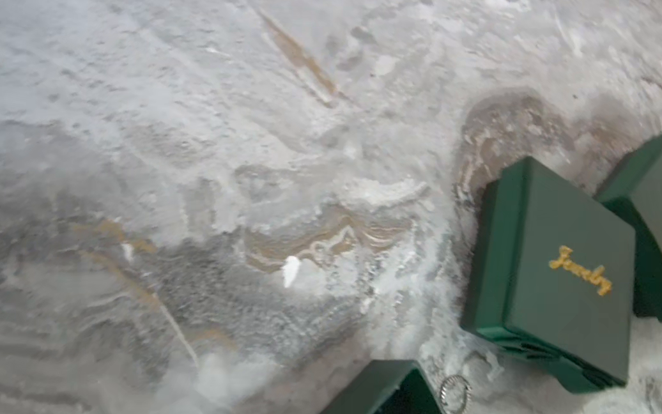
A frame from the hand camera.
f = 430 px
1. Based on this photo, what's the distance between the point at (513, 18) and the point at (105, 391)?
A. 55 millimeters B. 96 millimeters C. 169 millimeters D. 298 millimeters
D.
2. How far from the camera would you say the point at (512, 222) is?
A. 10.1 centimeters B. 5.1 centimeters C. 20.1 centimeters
C.
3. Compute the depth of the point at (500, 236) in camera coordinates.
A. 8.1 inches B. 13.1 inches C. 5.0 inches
A.
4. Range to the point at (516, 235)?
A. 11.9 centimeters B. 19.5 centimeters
B.
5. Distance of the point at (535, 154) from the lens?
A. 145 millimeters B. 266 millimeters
B.
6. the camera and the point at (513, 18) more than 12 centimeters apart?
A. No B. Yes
B.
